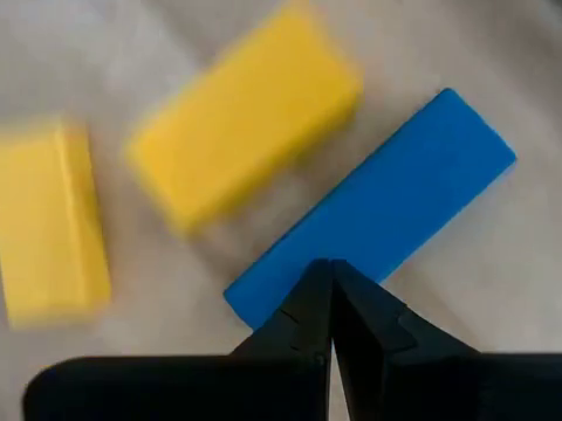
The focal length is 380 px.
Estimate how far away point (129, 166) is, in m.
0.122
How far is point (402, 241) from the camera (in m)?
0.100
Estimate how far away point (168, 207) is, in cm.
9.2
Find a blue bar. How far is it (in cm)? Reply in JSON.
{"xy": [384, 205], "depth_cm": 9.9}
